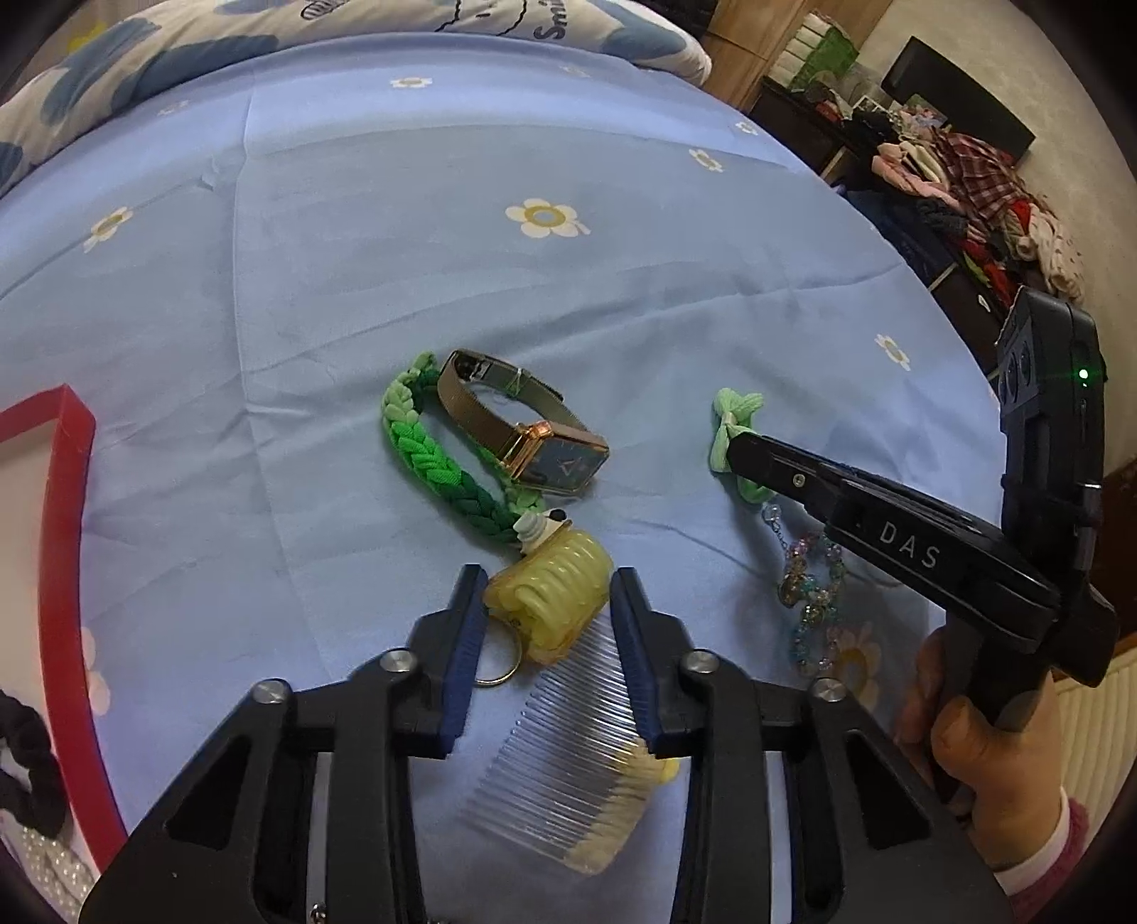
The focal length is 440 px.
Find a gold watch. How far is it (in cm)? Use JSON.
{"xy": [541, 434], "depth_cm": 13.3}
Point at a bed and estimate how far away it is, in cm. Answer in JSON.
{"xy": [758, 237], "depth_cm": 32.0}
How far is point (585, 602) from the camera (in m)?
0.12
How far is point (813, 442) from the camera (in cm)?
21.0
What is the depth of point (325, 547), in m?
0.13
